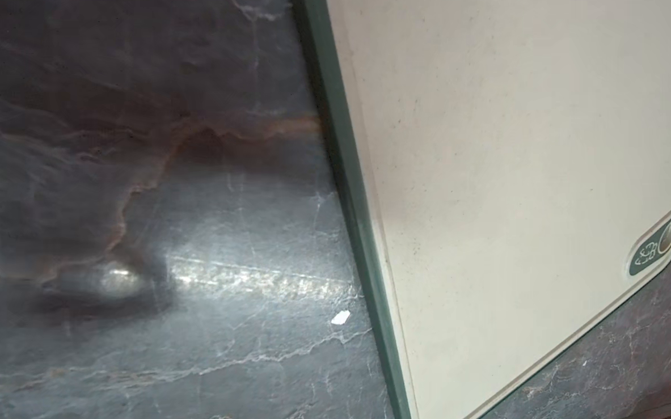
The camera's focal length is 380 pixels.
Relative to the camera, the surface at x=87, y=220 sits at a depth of 110 mm.
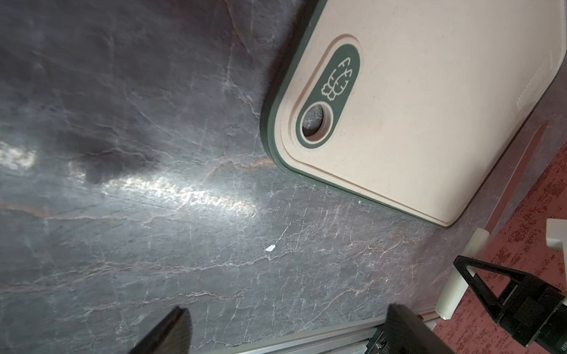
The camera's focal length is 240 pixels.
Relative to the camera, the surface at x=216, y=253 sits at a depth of 177 mm.
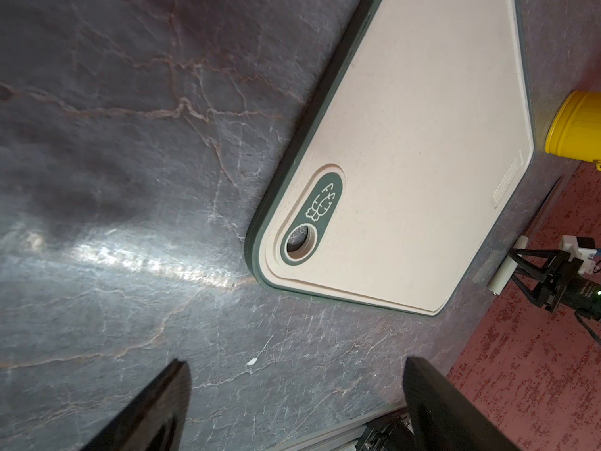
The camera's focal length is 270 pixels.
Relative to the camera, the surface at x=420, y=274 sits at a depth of 326 mm.
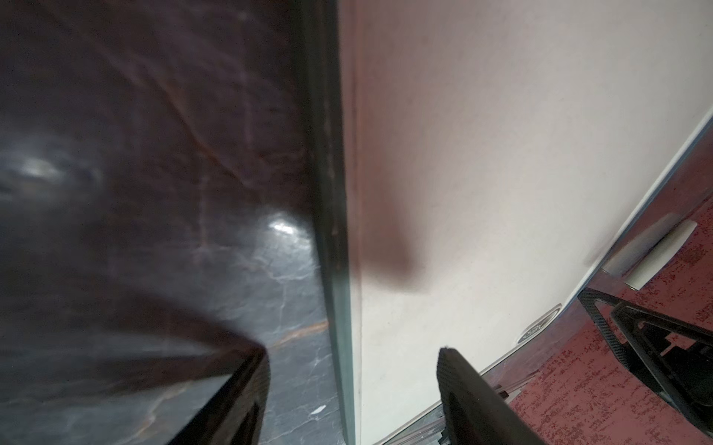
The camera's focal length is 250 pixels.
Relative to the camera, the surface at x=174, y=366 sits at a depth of 78 mm.
